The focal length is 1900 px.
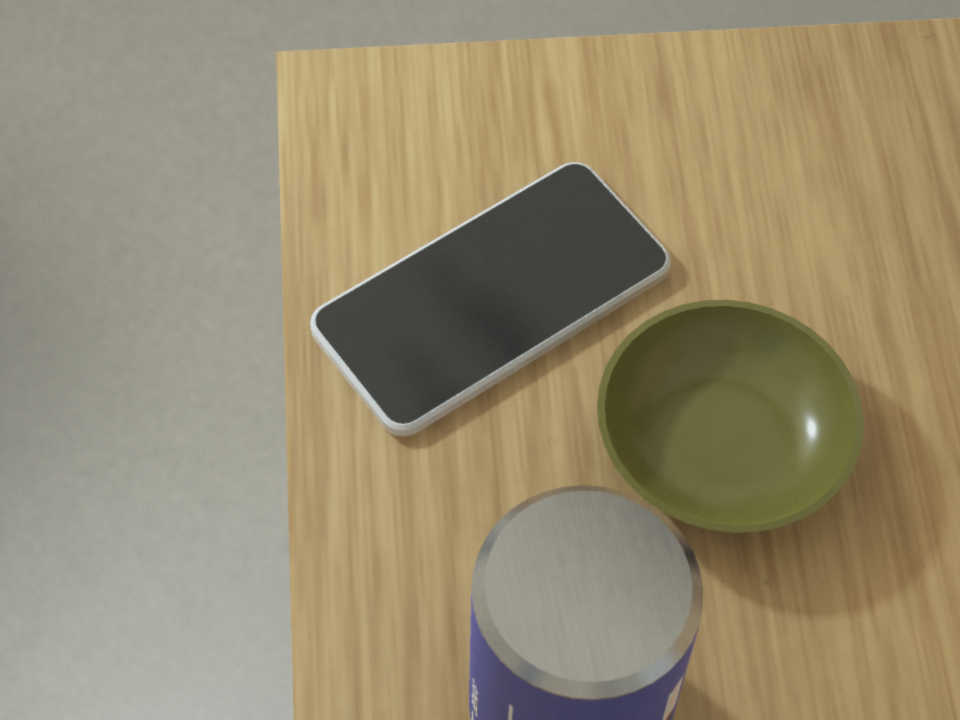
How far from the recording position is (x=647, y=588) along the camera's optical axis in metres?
0.602

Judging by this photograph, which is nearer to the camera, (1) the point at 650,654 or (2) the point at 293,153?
(1) the point at 650,654

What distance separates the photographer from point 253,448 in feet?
5.686

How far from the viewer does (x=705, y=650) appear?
0.709m

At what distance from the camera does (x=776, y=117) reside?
83.8 cm

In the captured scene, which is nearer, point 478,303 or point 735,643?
point 735,643

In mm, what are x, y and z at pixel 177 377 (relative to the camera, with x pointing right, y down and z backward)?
(-282, 16, -1770)

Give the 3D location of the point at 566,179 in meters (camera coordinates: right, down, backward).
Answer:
(0.037, -0.077, -0.809)

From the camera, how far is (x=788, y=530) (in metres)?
0.735

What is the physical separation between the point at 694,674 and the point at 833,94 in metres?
0.285

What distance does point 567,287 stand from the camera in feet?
2.564

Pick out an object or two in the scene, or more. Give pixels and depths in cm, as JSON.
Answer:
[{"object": "phone", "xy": [488, 297], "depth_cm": 77.8}, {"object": "bowl", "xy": [730, 416], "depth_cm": 75.6}]

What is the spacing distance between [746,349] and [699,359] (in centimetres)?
1.9

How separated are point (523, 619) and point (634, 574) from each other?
0.127 ft

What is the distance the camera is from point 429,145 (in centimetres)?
82.8

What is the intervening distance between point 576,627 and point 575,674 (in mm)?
16

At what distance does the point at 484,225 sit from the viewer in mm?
797

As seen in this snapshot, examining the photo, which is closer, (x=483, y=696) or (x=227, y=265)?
(x=483, y=696)
